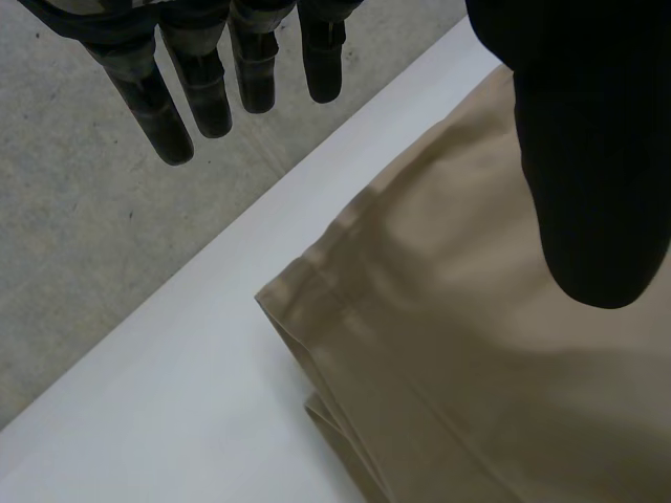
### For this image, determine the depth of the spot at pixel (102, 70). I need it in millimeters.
514

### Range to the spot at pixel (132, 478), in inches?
11

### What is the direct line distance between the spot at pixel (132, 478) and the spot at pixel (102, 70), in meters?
0.48

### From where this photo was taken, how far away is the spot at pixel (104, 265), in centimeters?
56

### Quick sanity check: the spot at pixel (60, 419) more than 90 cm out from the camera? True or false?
false

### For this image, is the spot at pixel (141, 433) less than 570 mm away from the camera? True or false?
true

